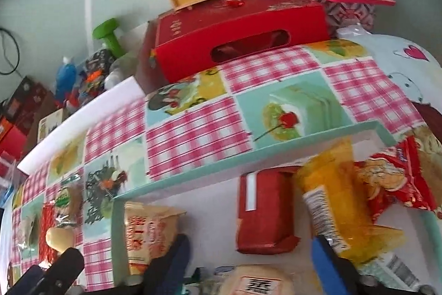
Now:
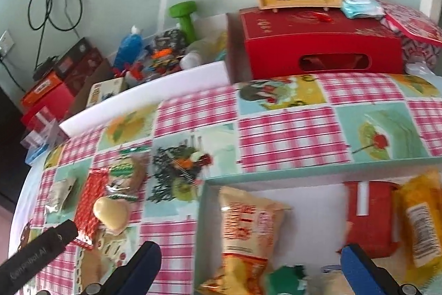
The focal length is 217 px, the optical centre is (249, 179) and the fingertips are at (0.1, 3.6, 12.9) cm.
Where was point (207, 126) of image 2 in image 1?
[122, 143]
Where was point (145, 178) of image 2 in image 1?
[82, 203]
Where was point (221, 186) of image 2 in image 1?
[126, 201]
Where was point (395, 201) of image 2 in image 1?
[295, 187]
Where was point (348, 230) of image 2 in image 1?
[238, 228]
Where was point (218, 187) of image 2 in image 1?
[124, 203]
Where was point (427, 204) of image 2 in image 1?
[324, 188]
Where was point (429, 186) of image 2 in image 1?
[336, 162]
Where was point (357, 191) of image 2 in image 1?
[246, 183]
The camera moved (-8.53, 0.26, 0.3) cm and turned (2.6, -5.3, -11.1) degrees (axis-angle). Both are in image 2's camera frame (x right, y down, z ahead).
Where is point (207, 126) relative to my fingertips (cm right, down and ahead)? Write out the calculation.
Same point in image 1: (122, 143)
Lens distortion: too large to triangulate
Estimated depth ≈ 27.8 cm
Right of the camera ≈ -5.6 cm
Down from the camera ≈ -7.1 cm
Offset = (right, down, depth) − fingertips = (-5.6, -7.1, 27.8) − (0.1, 3.6, 12.9) = (-5.7, -10.7, 14.9) cm
Between the fingers? no
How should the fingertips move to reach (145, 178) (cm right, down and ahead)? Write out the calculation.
Same point in image 1: (82, 203)
Lens distortion: too large to triangulate
Estimated depth ≈ 26.0 cm
Right of the camera ≈ -13.5 cm
Down from the camera ≈ -0.1 cm
Offset = (right, down, depth) − fingertips = (-13.5, -0.1, 26.0) − (0.1, 3.6, 12.9) = (-13.6, -3.7, 13.1) cm
Between the fingers? no
